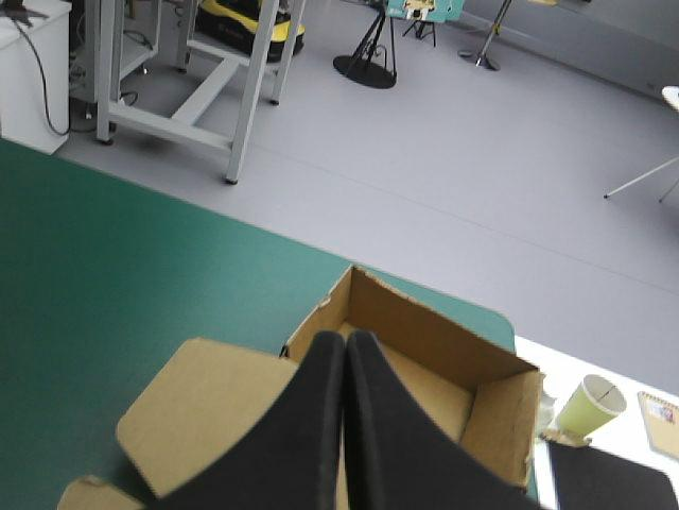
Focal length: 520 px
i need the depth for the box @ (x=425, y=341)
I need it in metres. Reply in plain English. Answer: The photo places the box @ (x=425, y=341) at a depth of 0.74 m.
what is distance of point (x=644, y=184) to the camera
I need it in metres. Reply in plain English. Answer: The camera sees point (x=644, y=184) at a depth of 3.44 m.
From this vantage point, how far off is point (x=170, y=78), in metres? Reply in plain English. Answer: From the lens, point (x=170, y=78) is about 2.62 m away.
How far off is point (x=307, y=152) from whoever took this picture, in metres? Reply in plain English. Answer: The range from the camera to point (x=307, y=152) is 2.44 m.
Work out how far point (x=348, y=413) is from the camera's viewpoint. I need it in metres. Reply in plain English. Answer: The photo places point (x=348, y=413) at a depth of 0.10 m.
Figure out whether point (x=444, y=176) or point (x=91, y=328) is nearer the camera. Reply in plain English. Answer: Out of point (x=91, y=328) and point (x=444, y=176), closest to the camera is point (x=91, y=328).
